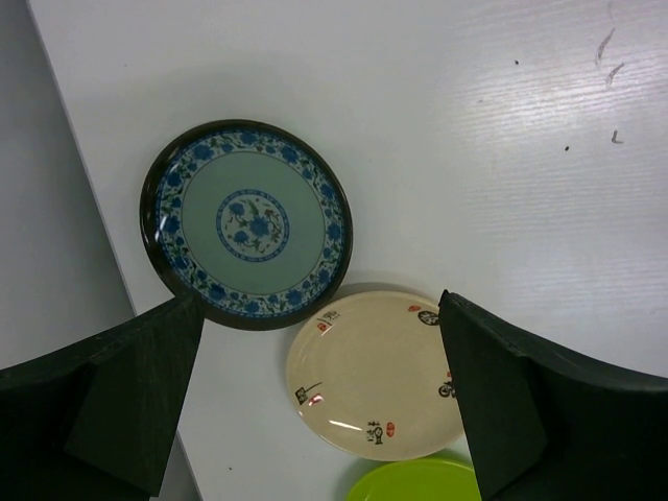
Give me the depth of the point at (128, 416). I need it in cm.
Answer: 9.7 centimeters.
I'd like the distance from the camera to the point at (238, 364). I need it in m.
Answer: 0.339 meters.
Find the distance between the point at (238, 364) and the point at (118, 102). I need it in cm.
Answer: 21.7 centimeters.
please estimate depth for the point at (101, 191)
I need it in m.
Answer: 0.303 meters.
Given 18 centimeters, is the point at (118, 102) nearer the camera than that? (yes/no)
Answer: No.
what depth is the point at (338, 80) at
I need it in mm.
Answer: 258 millimeters.
